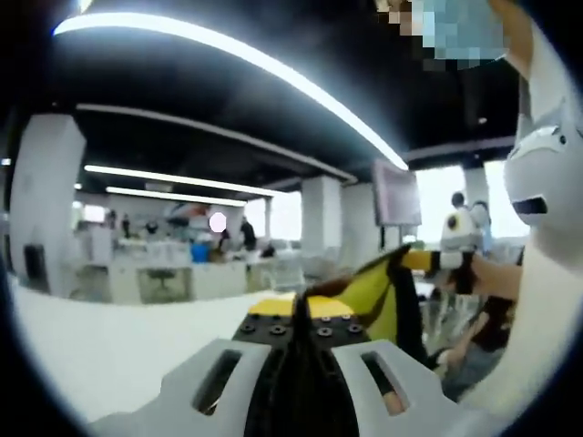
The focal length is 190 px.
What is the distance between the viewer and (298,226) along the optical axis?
6.443m

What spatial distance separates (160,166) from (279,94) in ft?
11.790

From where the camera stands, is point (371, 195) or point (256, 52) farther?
point (371, 195)

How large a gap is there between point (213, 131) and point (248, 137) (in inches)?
23.72

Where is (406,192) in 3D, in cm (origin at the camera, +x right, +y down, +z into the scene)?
(63.4, -12.3, 101.4)

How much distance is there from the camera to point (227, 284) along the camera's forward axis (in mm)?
2456

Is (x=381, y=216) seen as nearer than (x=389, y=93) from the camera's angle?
Yes

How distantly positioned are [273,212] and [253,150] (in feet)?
11.640

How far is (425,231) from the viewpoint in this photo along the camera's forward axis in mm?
3969

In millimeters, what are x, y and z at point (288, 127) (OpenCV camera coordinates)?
(-185, -1505, 3142)

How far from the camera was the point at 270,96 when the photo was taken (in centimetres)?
231.3

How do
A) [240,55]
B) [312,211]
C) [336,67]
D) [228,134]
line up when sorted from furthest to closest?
[312,211] > [228,134] > [336,67] > [240,55]

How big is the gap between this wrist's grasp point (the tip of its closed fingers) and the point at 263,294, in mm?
1390

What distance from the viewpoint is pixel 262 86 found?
6.808 feet

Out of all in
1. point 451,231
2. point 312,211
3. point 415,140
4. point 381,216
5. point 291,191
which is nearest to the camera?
point 451,231

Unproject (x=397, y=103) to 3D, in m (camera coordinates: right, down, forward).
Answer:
(1.484, -1.657, 2.297)

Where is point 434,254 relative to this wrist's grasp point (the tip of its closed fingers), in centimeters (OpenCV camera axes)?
(17.5, 0.2, 7.6)

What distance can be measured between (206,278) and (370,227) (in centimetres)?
440.0

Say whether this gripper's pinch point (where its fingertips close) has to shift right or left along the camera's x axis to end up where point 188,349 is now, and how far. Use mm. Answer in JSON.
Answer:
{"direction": "left", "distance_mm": 439}

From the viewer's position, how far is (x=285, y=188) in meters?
6.480

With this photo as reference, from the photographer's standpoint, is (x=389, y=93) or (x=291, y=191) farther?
(x=291, y=191)

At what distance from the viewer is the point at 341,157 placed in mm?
4506

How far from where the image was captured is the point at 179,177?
444.7 cm

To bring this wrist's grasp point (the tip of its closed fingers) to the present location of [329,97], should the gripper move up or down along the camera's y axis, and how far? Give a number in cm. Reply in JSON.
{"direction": "up", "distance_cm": 124.2}

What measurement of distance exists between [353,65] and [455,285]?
240.0 cm

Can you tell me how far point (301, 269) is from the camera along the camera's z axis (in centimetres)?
277.6

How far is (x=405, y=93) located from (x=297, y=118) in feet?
5.807
